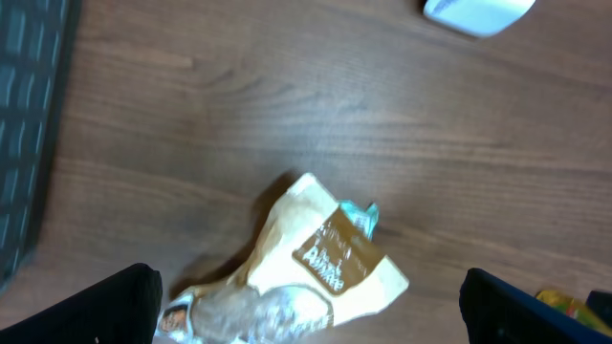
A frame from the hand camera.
Operator: How do I reposition the tool tip sideways and up or down so it's aimed at the white barcode scanner @ [479, 17]? In metres, please. Answer in a sentence.
Robot: The planar move that aligns the end effector with the white barcode scanner @ [479, 17] is 0.176 meters to the right and 0.076 meters up.
Operator: By how much should the gripper move forward to bring its tips level with the white barcode scanner @ [479, 17]? In metres, please. Answer in a sentence.
Robot: Looking down the gripper's axis, the fingertips are behind the white barcode scanner @ [479, 17] by 0.282 meters.
